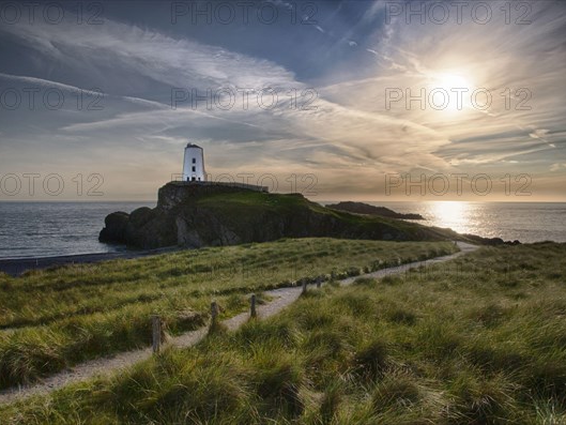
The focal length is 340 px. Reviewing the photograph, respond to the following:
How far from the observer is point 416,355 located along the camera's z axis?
6.47 metres

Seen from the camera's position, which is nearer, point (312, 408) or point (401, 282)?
point (312, 408)

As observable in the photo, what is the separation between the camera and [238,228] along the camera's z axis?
198 ft

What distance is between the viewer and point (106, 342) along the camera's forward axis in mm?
8442

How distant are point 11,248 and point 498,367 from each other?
7269cm

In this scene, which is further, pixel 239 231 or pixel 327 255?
pixel 239 231

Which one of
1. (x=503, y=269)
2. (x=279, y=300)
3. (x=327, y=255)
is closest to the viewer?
(x=279, y=300)

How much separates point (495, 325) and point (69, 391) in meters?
9.21

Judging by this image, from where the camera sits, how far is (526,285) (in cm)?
1744

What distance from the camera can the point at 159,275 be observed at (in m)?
23.3

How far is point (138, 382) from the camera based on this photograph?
5.55m

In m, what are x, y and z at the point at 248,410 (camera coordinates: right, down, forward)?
(-0.47, 2.72, 4.62)

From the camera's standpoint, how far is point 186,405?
15.5ft

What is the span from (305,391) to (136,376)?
113 inches

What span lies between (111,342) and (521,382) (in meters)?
8.78

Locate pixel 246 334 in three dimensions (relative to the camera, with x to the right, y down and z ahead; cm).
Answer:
(-86, 289, 795)

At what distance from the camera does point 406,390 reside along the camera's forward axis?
4868 millimetres

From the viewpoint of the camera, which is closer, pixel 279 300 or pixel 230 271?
pixel 279 300

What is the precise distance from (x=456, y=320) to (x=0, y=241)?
83.5 metres

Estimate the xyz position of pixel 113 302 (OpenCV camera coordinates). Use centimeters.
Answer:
(-704, 376, 1391)

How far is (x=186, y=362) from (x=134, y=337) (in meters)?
3.66

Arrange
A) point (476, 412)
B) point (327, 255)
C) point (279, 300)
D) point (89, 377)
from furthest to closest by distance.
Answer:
point (327, 255) → point (279, 300) → point (89, 377) → point (476, 412)

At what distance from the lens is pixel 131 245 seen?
72.2 m
